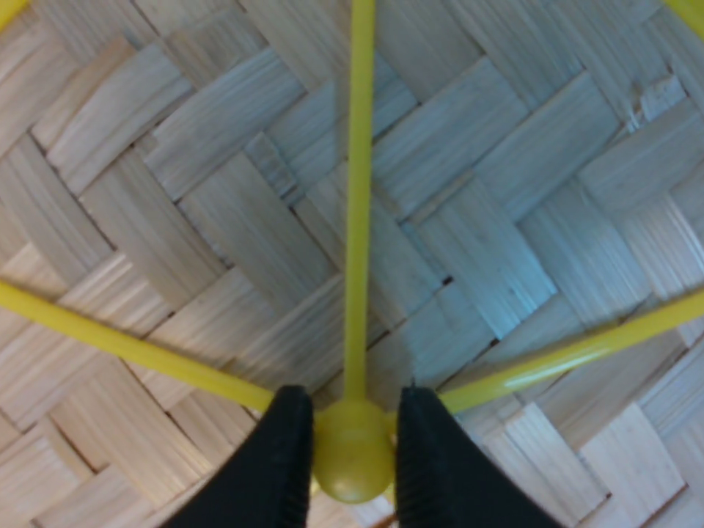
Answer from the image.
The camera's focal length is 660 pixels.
- Tell me the distance from the camera to the rounded yellow hub at <352, 452>.
Options: 8 in | 4 in | 2 in
- 4 in
- How far from the camera would you say point <259, 246> is?
Options: 8 in | 26 in | 4 in | 15 in
- 4 in
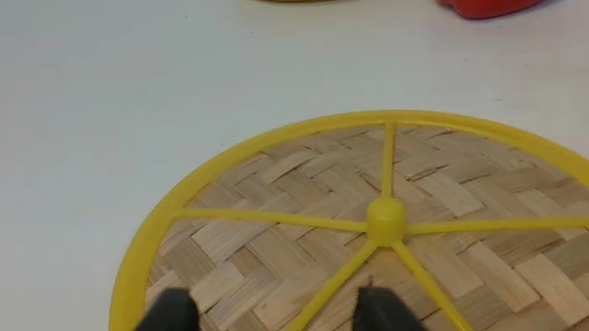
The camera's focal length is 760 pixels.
- Tell me the distance from the camera to the lid at <477, 245>.
Options: 4 in | 3 in | 12 in | 7 in
- 12 in
- How far from the camera would you say point <370, 222> is?
Options: 20 in | 11 in | 36 in | 63 in
- 11 in
